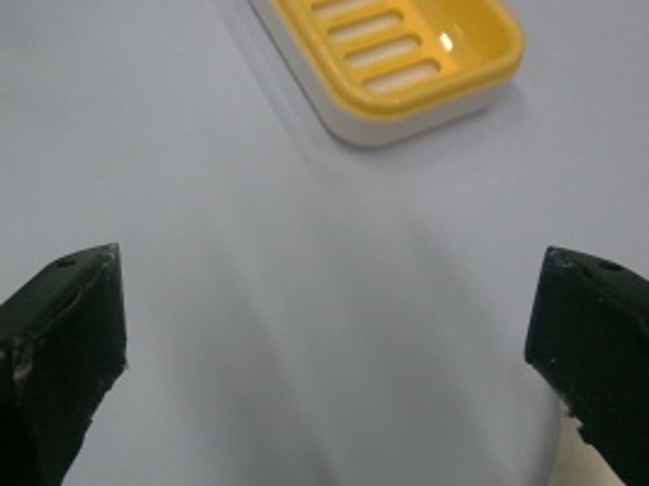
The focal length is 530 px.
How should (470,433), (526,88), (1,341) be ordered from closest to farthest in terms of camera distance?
(1,341)
(470,433)
(526,88)

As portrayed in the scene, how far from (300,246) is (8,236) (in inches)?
4.67

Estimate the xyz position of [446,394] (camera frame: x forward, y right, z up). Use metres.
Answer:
(0.206, 0.046, -0.058)

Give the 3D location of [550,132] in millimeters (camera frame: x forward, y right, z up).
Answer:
(268, 109, 54)

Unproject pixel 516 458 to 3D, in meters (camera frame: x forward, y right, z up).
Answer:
(0.202, 0.071, -0.080)

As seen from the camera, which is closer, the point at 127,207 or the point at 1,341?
the point at 1,341

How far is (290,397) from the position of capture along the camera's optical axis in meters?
0.195

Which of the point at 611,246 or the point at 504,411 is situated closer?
the point at 504,411

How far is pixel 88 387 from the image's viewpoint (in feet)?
0.252

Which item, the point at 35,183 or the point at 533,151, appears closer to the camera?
the point at 35,183

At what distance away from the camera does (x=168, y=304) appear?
0.660 feet

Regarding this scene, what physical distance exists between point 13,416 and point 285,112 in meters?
0.205

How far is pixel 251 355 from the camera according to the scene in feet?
0.653

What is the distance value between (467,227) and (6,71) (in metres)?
0.222

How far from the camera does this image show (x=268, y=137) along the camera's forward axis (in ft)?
0.789

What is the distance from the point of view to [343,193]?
235 mm

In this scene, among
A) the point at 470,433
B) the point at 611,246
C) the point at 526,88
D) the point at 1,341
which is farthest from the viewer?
the point at 526,88

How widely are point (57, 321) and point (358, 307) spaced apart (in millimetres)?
155

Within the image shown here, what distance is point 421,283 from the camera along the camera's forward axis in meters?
0.224

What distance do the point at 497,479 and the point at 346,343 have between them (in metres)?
0.073

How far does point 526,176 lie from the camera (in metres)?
0.255

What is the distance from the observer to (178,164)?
0.227 m

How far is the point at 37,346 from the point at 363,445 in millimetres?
151
